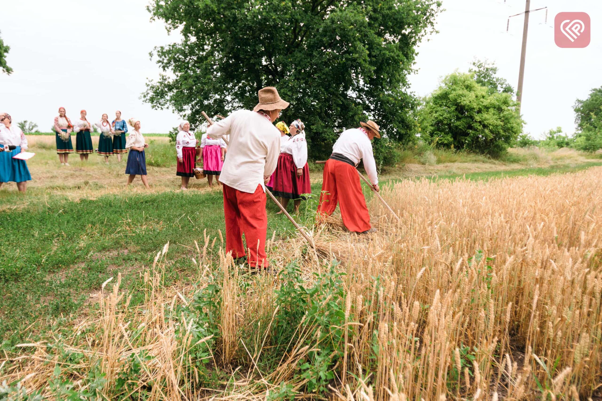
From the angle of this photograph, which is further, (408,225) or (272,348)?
(408,225)

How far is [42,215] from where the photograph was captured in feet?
21.5

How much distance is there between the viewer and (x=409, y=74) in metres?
17.7

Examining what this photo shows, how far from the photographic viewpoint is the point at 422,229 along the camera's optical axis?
422cm

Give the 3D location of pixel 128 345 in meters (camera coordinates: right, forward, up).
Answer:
(-1.10, 2.57, -0.93)

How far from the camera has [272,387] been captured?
233cm

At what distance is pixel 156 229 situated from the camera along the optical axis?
232 inches

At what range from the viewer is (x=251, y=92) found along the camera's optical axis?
16422mm

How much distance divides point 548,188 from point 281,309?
20.0 feet

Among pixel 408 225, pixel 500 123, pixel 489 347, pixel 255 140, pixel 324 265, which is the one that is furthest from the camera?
pixel 500 123

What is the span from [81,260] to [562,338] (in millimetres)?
4633

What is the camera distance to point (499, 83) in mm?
34219

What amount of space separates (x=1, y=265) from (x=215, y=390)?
126 inches

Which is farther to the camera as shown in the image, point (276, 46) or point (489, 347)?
point (276, 46)

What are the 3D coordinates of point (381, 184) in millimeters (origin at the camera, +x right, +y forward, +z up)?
(2341, 11648, 450)

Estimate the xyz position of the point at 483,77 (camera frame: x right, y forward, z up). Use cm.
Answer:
(1552, 3422, 1051)

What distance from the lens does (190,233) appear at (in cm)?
577

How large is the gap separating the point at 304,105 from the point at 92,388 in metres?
14.1

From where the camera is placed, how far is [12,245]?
16.4 ft

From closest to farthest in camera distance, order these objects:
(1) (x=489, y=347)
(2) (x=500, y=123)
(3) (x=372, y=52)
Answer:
1. (1) (x=489, y=347)
2. (3) (x=372, y=52)
3. (2) (x=500, y=123)

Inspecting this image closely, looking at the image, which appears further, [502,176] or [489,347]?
[502,176]

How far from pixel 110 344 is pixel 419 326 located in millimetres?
2037

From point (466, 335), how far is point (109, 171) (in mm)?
12014
